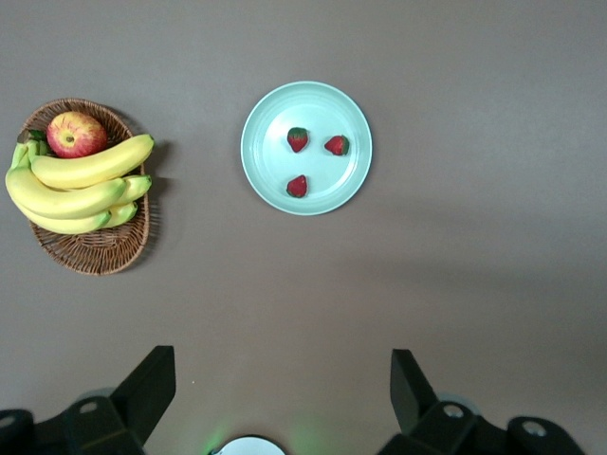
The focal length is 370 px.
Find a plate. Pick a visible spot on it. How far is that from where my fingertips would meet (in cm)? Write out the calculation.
Where the fingertips would meet: at (283, 370), depth: about 16.4 cm
Plate: at (266, 142), depth: about 57.3 cm
Forward = object depth - fingertip depth = 57.3 - 16.4 = 40.9 cm
Right of the fingertips: about -5.3 cm
Down from the fingertips: about -20.1 cm
Straight-line distance = sqrt(forward^2 + right^2 + down^2) = sqrt(40.9^2 + (-5.3)^2 + (-20.1)^2) = 45.9 cm
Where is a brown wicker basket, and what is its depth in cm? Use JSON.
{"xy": [94, 255], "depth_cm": 61.8}
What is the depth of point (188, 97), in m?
0.57
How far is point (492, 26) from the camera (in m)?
0.53
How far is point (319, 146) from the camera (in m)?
0.57
